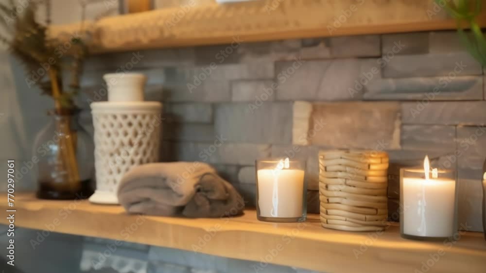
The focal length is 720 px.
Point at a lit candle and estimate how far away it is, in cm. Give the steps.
Position in the image: (428, 203)
Edge pixels: (425, 157), (431, 236)
Size in pixels = √((431 - 425)² + (236 - 157)²) = 79 px
Physical size ≈ 9.6 cm
Distance from the camera = focal length · physical size / size in pixels = 720 · 9.6 / 79 = 87.5 cm
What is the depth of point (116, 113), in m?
1.081
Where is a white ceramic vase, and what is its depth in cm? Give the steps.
Position in the image: (123, 133)
Edge pixels: (109, 203), (135, 74)
Size in pixels = √((135 - 109)² + (203 - 74)²) = 132 px
Physical size ≈ 19.9 cm
Distance from the camera = focal length · physical size / size in pixels = 720 · 19.9 / 132 = 108.5 cm
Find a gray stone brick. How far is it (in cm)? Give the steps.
Position in the image: (426, 88)
Edge pixels: (366, 89), (481, 87)
Size in pixels = √((481 - 366)² + (89 - 87)²) = 115 px
Physical size ≈ 15.3 cm
Distance from the camera = focal length · physical size / size in pixels = 720 · 15.3 / 115 = 95.8 cm
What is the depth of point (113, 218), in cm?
101.8
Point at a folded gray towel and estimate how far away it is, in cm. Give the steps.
Position in the image: (178, 191)
Edge pixels: (120, 186), (242, 199)
Size in pixels = √((242 - 120)² + (199 - 186)²) = 123 px
Physical size ≈ 17.1 cm
Distance from the camera = focal length · physical size / size in pixels = 720 · 17.1 / 123 = 100.1 cm
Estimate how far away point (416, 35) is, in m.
0.966
